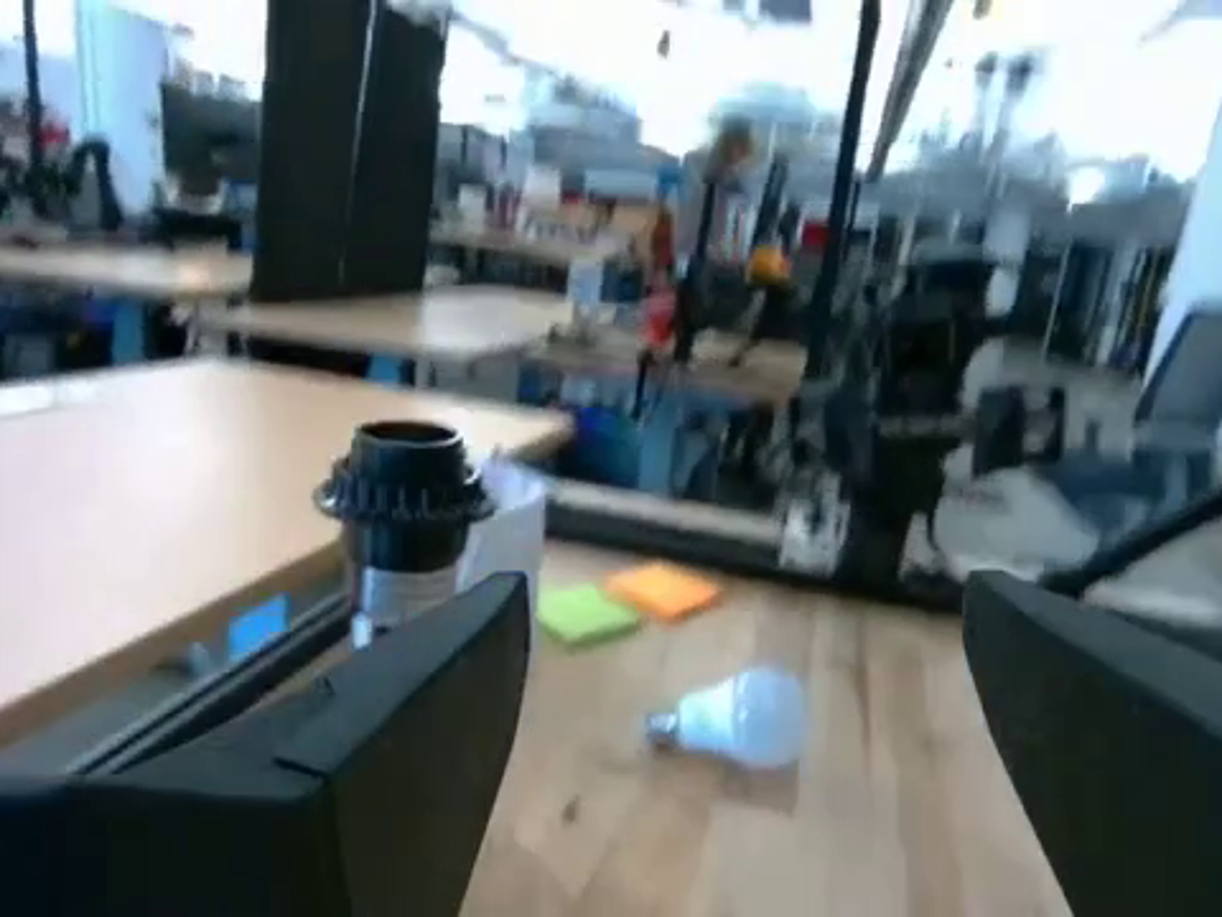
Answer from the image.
Look at the black socket: is the bulb to its left or its right in the photo?
(A) left (B) right
-> (B) right
In the robot's view, is the bulb narrower than 3 centimetres?
(A) No (B) Yes
-> (A) No
Compared with 2 centimetres, is the black socket narrower?
(A) No (B) Yes
-> (A) No
Where is the bulb vertically in the frame compared to the black socket, up or down?
(A) down (B) up
-> (A) down
The bulb stays put while the black socket is moved to it. Is that move closer to the camera or farther from the camera?
(A) farther (B) closer
-> (A) farther
